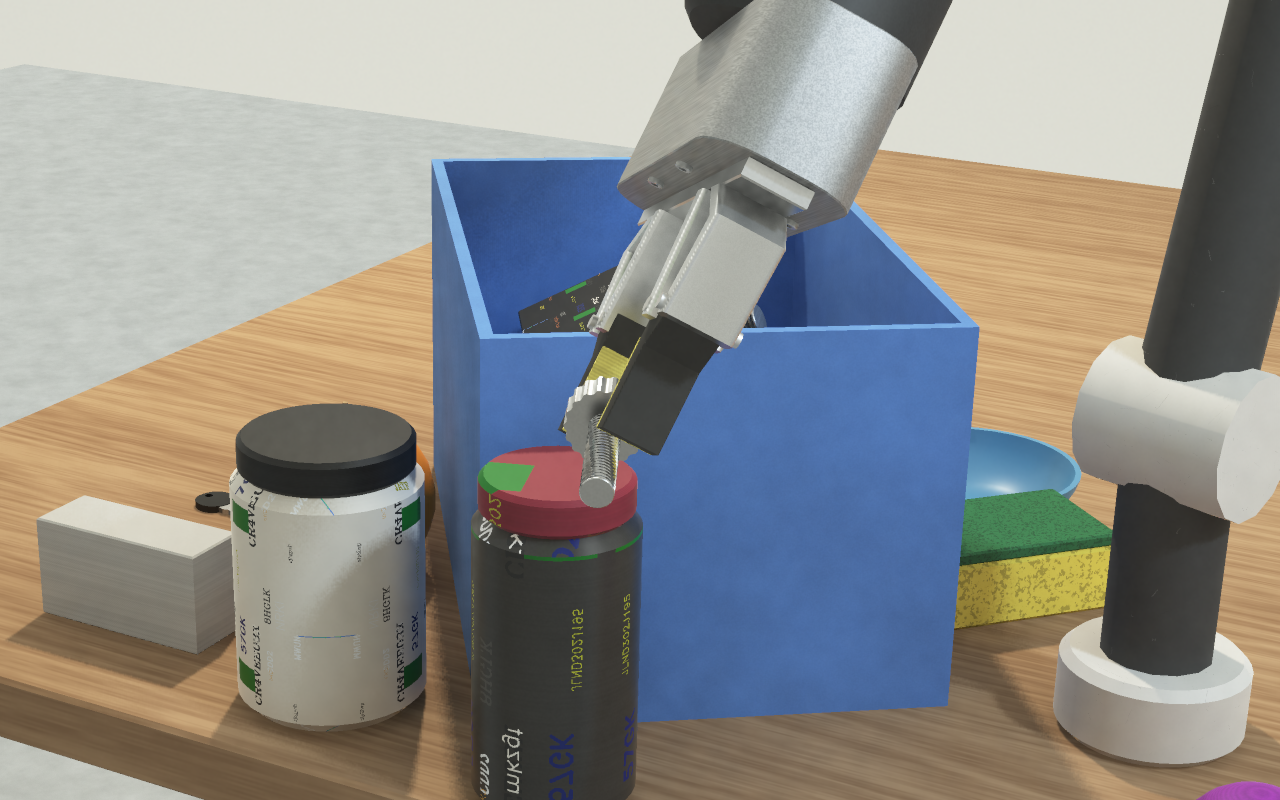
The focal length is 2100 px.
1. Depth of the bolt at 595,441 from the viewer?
I'd say 58.7 cm.
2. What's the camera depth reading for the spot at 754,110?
Looks like 54.0 cm.
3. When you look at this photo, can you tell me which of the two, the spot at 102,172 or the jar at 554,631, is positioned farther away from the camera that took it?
The spot at 102,172, it's more distant.
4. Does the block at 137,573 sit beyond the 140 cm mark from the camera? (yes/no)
No.
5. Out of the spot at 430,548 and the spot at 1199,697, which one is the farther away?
It's the spot at 430,548.
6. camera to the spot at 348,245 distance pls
Approximately 494.3 cm.
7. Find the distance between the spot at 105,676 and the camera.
I'd estimate 90.3 cm.
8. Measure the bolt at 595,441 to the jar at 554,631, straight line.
My estimate is 19.1 cm.
